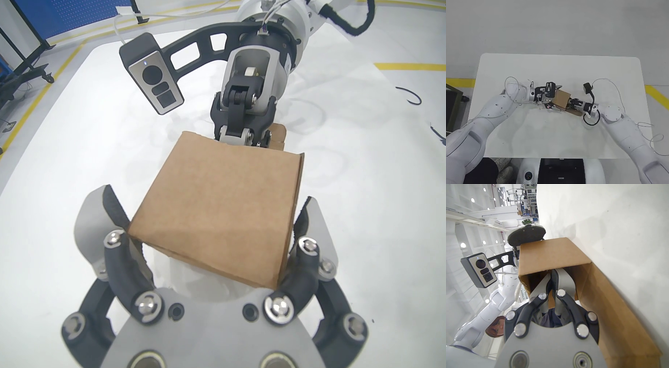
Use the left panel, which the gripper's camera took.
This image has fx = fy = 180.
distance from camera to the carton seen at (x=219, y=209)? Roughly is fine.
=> 9 cm
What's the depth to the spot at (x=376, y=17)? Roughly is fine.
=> 175 cm
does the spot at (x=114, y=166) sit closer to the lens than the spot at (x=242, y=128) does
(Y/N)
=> N
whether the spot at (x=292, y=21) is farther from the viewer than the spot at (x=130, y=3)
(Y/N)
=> N
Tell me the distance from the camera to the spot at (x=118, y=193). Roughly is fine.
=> 19 cm
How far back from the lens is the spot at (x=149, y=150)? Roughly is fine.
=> 22 cm
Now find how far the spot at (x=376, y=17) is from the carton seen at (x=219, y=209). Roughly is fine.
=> 298 cm
